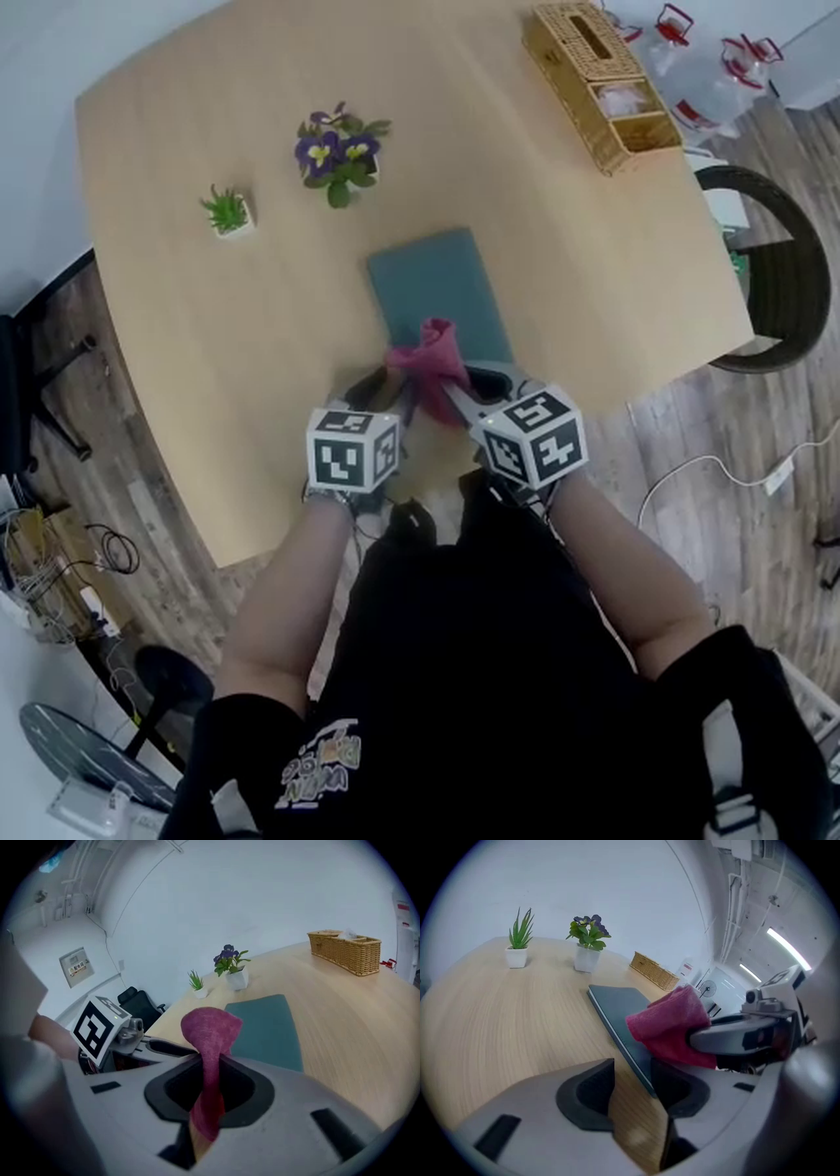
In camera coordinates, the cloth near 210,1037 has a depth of 10.2cm.
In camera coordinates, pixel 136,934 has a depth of 98.3cm.
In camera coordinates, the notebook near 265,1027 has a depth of 16.2cm.
